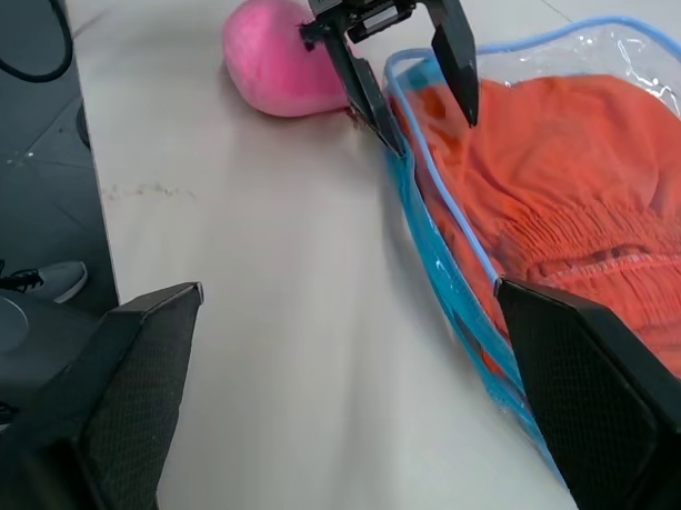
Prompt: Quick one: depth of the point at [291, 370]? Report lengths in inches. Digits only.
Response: 8.3

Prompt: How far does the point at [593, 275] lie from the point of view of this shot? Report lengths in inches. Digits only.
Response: 8.5

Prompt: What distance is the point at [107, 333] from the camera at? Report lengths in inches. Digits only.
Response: 2.7

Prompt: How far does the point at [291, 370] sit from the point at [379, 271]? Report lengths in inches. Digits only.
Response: 2.8

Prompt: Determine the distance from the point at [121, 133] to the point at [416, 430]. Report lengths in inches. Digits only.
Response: 9.3

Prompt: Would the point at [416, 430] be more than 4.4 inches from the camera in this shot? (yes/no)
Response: yes

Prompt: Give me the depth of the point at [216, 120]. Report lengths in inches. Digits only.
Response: 10.9

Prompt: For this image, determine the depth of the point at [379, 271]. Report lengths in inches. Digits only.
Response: 9.4

